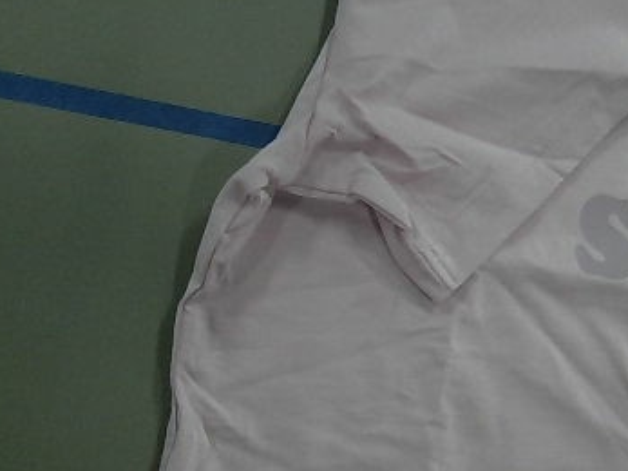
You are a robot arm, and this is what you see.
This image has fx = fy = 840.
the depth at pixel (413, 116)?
13 in

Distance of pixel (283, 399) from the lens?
12 in

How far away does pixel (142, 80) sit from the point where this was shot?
12 in

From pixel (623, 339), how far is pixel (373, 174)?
5 in

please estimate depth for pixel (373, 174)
12 in

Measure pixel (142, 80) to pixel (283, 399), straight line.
5 in

